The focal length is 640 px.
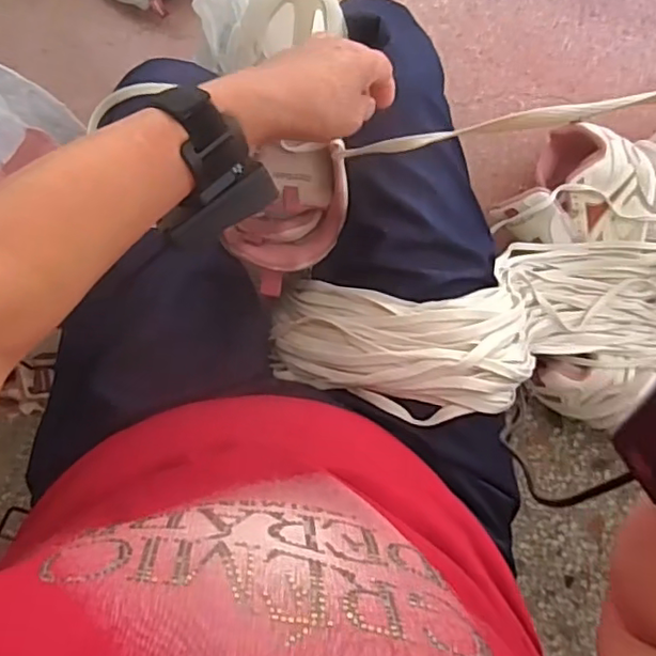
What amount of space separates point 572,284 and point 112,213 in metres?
0.635

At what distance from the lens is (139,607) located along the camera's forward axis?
0.716ft

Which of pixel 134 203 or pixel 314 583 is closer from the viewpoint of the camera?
pixel 314 583

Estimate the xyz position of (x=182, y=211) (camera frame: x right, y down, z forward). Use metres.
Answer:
(-0.084, -0.069, 0.357)

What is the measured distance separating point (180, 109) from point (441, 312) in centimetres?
25.0

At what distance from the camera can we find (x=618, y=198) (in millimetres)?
777

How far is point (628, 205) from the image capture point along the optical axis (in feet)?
2.568

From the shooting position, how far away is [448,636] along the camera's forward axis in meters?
0.245

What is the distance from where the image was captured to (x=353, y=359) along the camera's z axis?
1.561 ft

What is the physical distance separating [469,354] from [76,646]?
329mm

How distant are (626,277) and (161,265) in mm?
589

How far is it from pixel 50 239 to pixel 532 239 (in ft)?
2.114

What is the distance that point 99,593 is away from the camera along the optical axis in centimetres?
21.8

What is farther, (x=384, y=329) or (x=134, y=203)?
(x=384, y=329)

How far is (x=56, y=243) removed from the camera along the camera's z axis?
0.276m

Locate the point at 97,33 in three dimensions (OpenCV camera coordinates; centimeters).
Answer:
(-33.2, -42.6, 83.6)

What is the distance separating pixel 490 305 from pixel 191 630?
339 millimetres

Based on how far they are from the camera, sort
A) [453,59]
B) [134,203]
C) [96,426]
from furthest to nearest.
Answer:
[453,59], [96,426], [134,203]

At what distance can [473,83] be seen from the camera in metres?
0.882

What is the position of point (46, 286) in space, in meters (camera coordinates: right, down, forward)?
(-0.129, -0.020, 0.284)

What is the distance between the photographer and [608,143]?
0.765 metres

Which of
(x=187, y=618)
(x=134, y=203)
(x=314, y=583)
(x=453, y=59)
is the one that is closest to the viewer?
(x=187, y=618)

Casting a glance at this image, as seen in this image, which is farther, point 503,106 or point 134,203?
point 503,106
